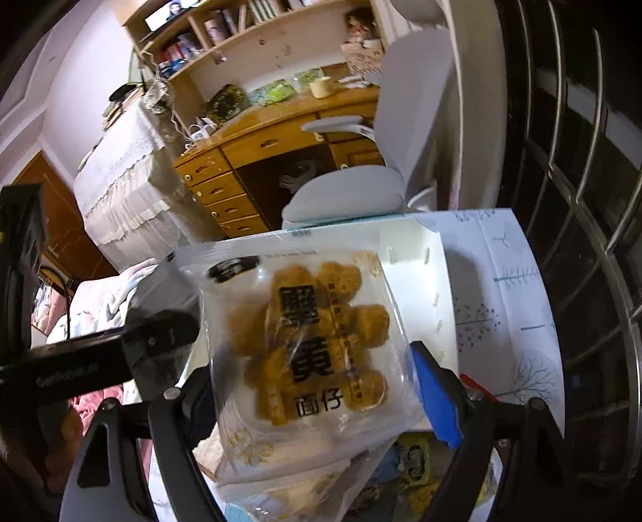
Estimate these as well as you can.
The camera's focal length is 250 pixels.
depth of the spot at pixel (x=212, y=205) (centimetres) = 131
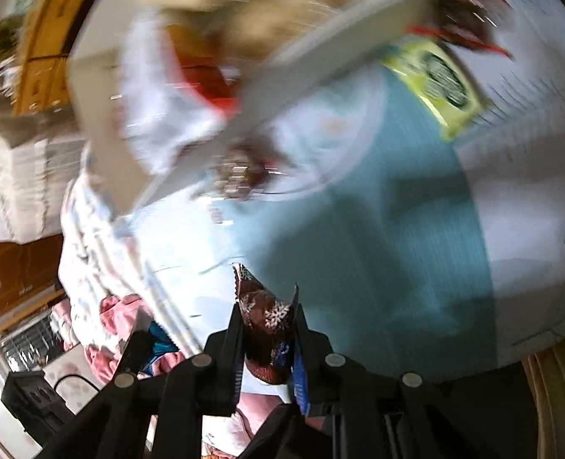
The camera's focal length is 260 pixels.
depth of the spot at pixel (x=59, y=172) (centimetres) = 112
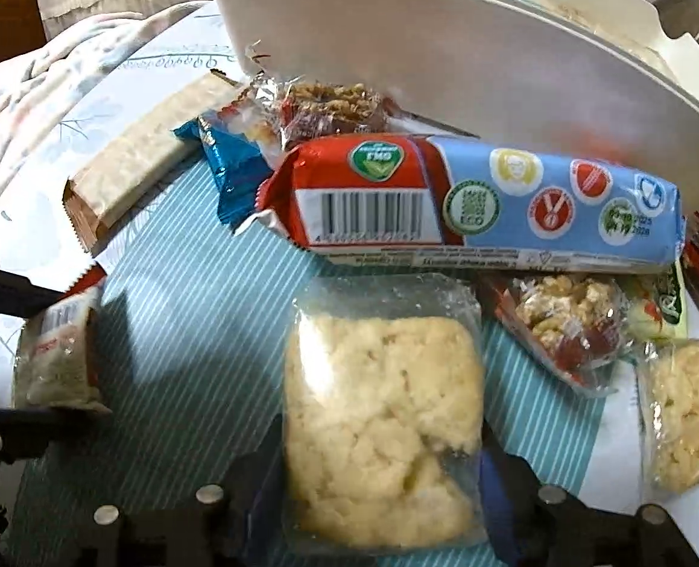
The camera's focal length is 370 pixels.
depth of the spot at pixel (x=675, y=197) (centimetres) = 10
